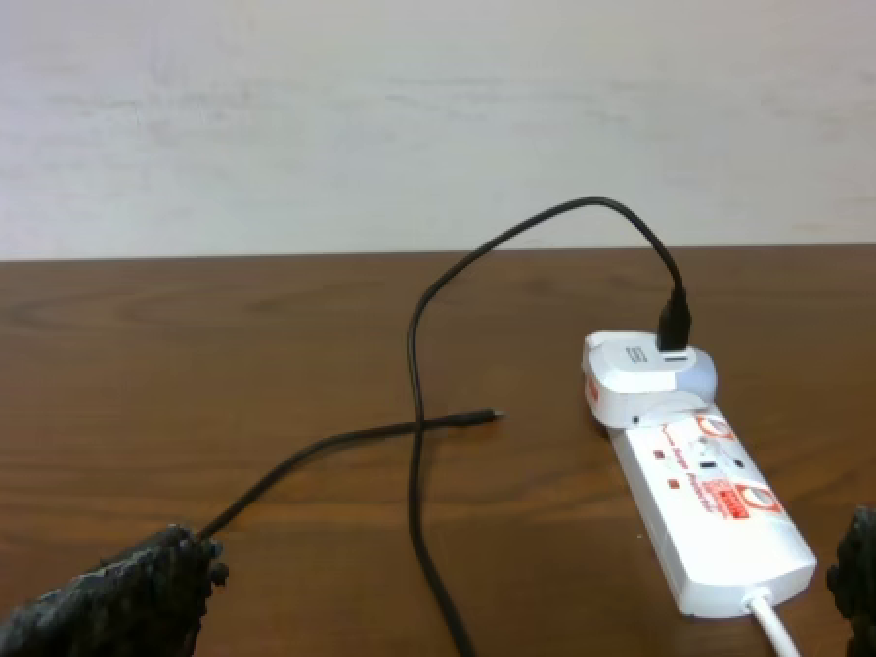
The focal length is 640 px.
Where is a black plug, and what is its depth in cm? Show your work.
Pixel: (677, 319)
Edge pixels: (671, 350), (679, 288)
Size in pixels = √((679 − 671)² + (350 − 288)²) = 63 px
Real size ≈ 3.5 cm
Depth = focal length × real size / size in pixels = 640 × 3.5 / 63 = 35.6 cm
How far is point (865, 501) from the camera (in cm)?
34.0
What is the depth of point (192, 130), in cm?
53.5
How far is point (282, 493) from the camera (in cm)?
33.9
